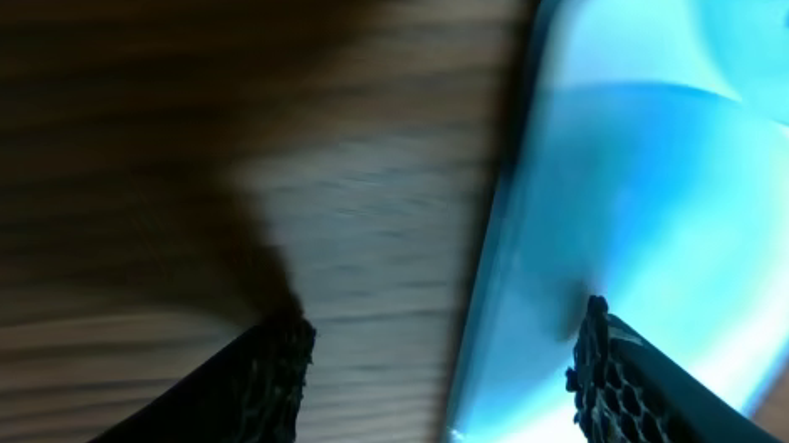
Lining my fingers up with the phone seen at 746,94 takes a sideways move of 0.05 m right.
